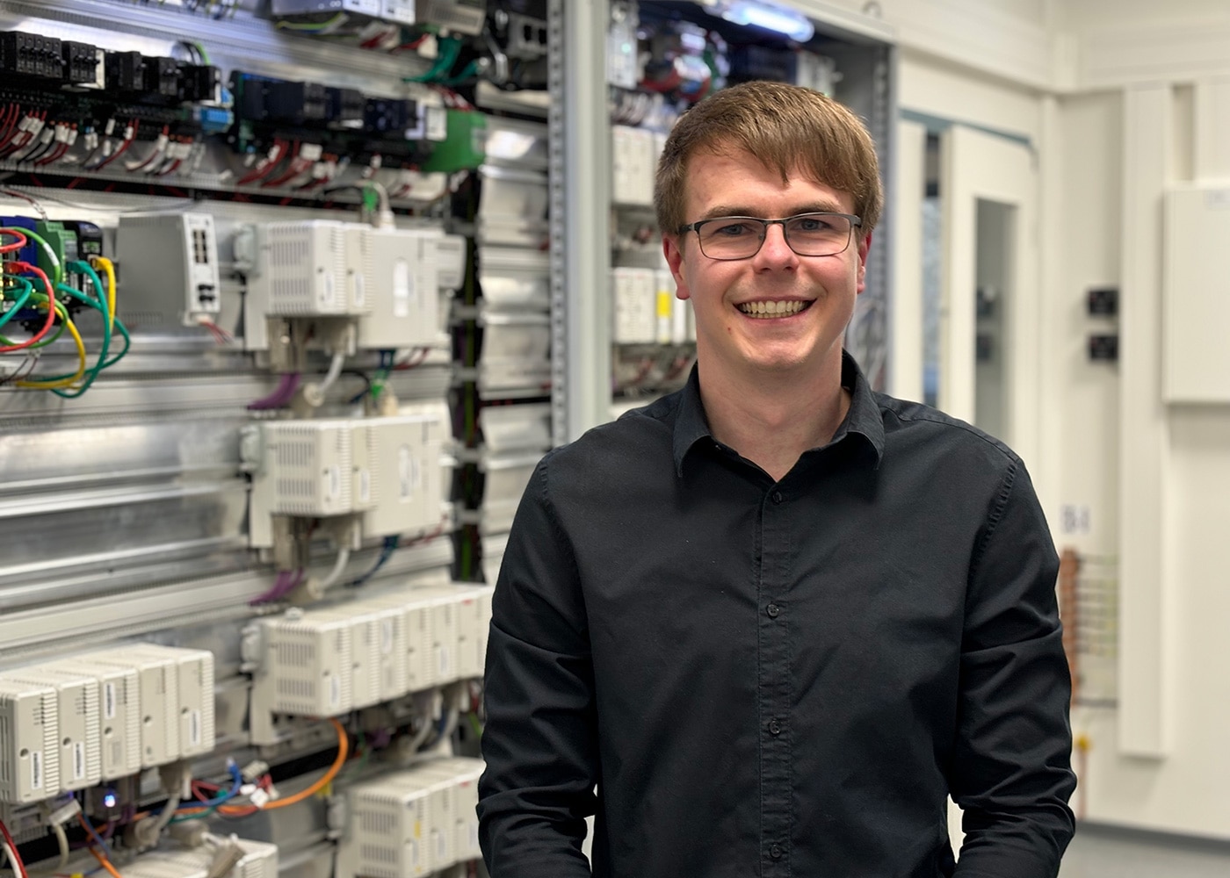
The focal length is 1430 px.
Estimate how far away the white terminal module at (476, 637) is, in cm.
280.9
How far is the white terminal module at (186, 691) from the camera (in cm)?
222.7
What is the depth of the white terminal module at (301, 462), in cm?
251.0
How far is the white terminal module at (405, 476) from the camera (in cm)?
265.8
